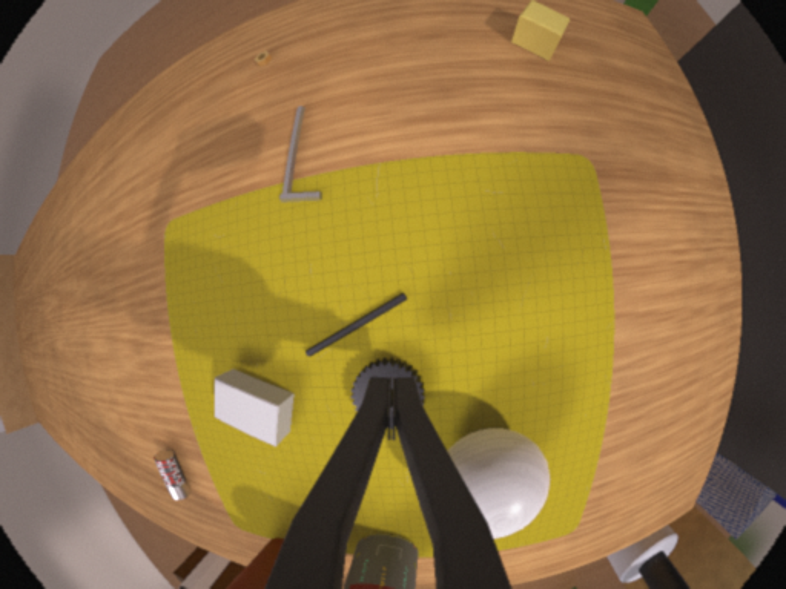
Fingertips to the surface at x=409, y=22, what's the distance? [mm]
267
Is the ball at pixel x=502, y=477 sitting left or right of the fingertips?
right
Distance the end effector must still advance to draw even with the block at pixel x=254, y=405? [mm]
17
fingers to the battery at pixel x=172, y=474 how far
[mm]
262
how far ahead along the gripper direction is the hex key at pixel x=290, y=171
[mm]
76
